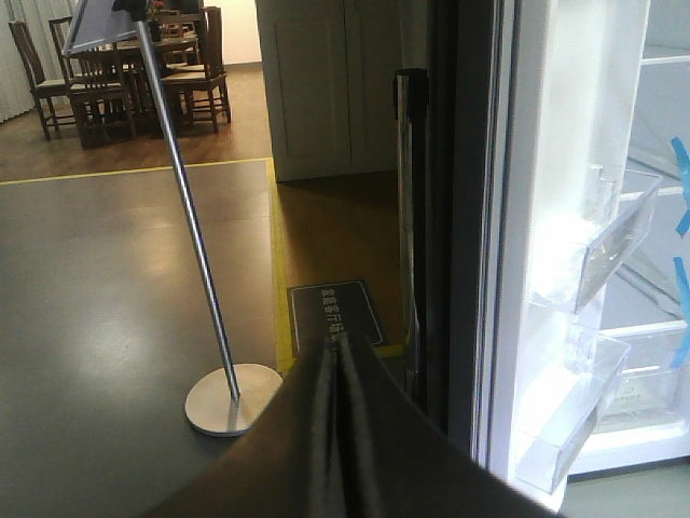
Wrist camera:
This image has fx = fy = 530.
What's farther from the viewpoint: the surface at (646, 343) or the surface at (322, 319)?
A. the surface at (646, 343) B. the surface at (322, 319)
B
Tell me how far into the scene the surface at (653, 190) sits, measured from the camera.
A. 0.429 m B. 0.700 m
B
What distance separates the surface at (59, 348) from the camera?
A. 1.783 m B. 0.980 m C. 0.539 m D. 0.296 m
A
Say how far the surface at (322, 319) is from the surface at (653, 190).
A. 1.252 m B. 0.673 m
A
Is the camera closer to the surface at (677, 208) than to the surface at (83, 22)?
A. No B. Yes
A
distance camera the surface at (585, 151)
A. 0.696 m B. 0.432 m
A
